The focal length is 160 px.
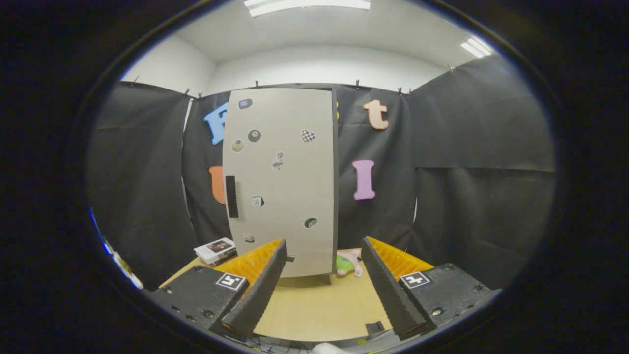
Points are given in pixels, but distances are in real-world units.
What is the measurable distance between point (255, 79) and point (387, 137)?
48.88 inches

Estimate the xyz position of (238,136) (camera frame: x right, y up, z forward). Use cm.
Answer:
(-25.3, 16.9, 44.3)

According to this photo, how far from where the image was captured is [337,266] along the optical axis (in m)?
0.685

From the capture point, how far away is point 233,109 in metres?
0.426

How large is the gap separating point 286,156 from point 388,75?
56.61 inches

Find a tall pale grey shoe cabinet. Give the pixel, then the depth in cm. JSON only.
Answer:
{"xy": [282, 182], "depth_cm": 48.9}

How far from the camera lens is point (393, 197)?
112.0 cm

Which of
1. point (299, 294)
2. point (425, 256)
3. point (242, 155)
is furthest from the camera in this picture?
point (425, 256)

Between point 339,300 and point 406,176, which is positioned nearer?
point 339,300

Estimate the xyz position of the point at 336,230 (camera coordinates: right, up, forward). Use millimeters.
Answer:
(62, -194, 549)

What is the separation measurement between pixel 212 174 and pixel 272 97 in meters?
0.856

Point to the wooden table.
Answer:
(314,305)

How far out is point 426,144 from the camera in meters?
0.959

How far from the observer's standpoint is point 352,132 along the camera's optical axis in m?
1.062

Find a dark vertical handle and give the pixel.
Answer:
[231,196]

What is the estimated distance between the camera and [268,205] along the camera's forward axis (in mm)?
487

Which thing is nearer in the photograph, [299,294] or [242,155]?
[242,155]

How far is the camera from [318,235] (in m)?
0.536

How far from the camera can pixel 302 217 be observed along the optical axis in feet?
1.692

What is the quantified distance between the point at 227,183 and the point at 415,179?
124.3cm
